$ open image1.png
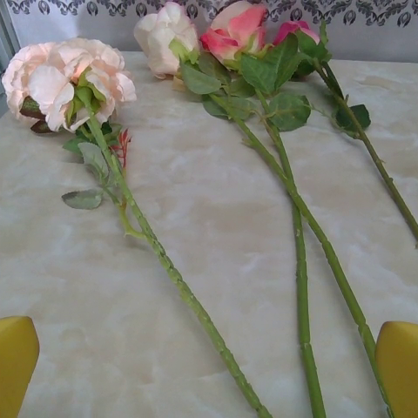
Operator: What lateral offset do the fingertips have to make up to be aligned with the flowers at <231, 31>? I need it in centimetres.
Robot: right 2.4
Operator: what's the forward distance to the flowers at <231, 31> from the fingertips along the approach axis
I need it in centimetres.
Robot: 32.2
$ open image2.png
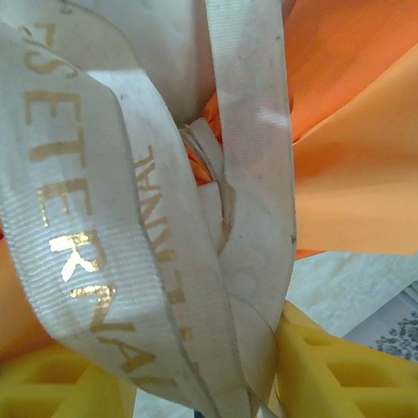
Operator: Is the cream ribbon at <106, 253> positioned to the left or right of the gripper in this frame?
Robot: left
